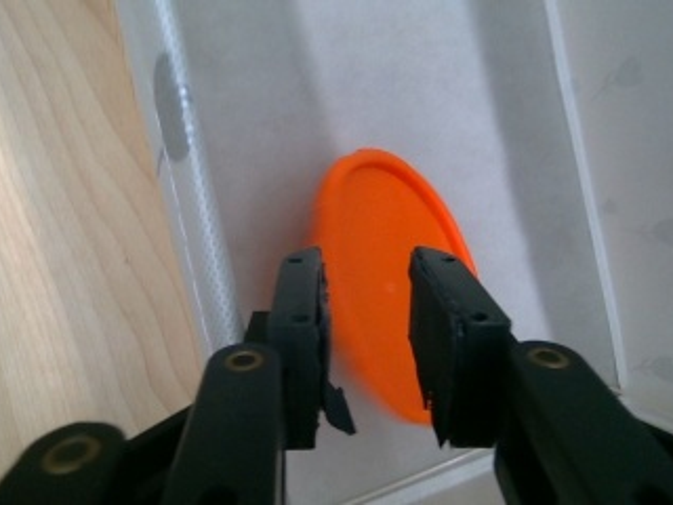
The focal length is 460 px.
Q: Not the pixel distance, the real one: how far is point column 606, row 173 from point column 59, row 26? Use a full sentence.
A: Taking depth into account, point column 606, row 173 and point column 59, row 26 are 0.351 metres apart.
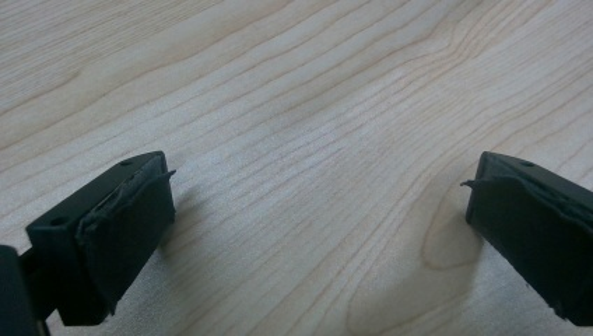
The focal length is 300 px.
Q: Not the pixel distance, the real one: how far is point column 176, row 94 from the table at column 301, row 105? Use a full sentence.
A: Taking depth into account, point column 176, row 94 and the table at column 301, row 105 are 0.047 metres apart.
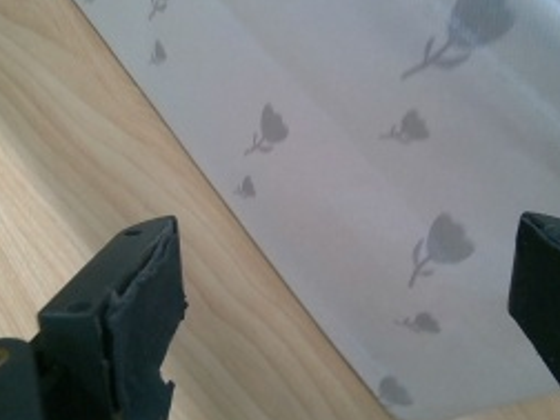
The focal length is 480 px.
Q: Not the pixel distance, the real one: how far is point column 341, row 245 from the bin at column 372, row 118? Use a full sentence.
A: Taking depth into account, point column 341, row 245 and the bin at column 372, row 118 are 0.066 metres apart.
